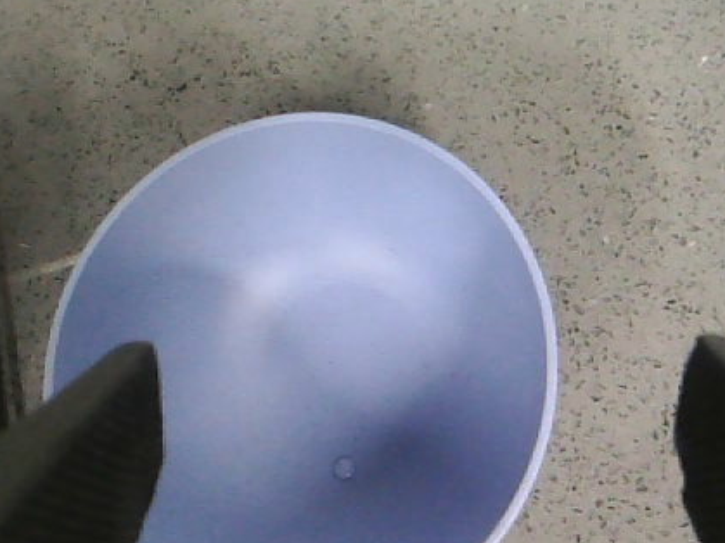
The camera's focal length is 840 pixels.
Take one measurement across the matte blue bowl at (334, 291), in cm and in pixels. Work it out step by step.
True size ~ 14.8 cm
Edges: (49, 358), (556, 358)
Size in pixels = 556 - 49 = 507 px
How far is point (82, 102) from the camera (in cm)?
36.4
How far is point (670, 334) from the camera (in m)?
0.309
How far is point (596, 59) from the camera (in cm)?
34.4
